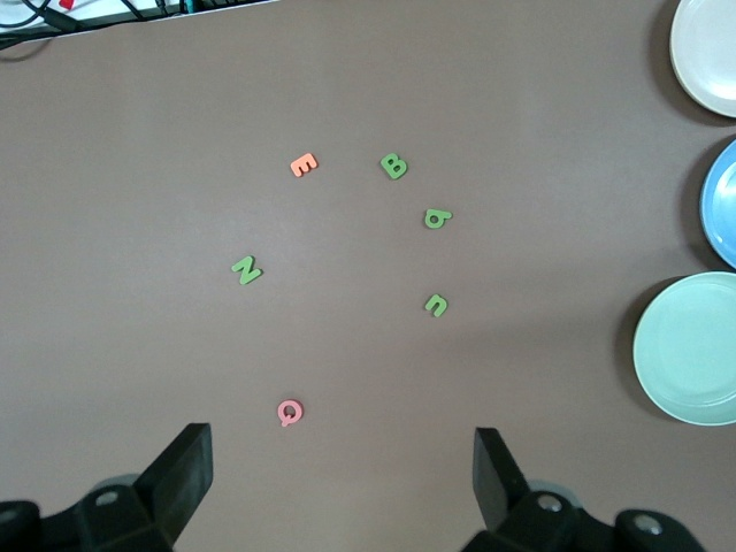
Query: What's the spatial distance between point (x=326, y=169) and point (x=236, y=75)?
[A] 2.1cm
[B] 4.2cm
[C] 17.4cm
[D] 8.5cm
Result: C
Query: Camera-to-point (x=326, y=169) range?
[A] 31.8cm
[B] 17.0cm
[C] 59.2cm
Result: C
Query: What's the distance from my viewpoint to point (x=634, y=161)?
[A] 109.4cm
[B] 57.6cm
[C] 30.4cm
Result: B
